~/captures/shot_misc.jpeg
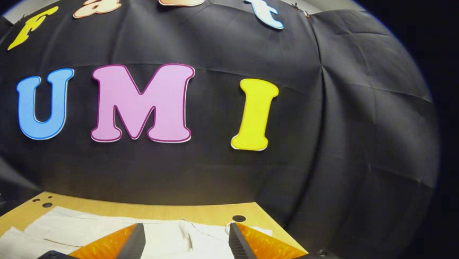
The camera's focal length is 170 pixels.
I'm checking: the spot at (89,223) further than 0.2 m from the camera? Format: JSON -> {"answer": true}
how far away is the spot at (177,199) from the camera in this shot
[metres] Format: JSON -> {"answer_m": 0.591}
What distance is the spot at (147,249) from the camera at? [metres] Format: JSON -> {"answer_m": 0.298}
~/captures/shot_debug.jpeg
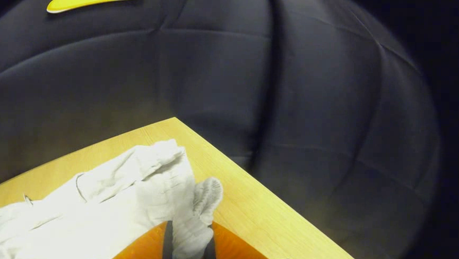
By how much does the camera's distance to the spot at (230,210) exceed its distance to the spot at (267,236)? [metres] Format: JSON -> {"answer_m": 0.028}
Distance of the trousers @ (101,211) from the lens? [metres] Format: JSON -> {"answer_m": 0.119}
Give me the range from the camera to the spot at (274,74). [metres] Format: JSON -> {"answer_m": 0.394}
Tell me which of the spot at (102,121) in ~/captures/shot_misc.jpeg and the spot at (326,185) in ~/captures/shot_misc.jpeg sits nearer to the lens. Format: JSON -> {"answer": "spot at (102,121) in ~/captures/shot_misc.jpeg"}
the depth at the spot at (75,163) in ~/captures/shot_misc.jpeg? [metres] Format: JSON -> {"answer_m": 0.413}
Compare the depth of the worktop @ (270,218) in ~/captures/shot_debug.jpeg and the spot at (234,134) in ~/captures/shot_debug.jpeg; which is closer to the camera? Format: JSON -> {"answer": "worktop @ (270,218) in ~/captures/shot_debug.jpeg"}
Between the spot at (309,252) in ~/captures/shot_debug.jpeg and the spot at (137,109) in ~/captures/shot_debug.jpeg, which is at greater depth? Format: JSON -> {"answer": "spot at (137,109) in ~/captures/shot_debug.jpeg"}
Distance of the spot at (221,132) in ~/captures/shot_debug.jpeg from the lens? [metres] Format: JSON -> {"answer_m": 0.441}
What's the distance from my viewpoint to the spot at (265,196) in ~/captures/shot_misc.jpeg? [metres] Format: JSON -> {"answer_m": 0.749}
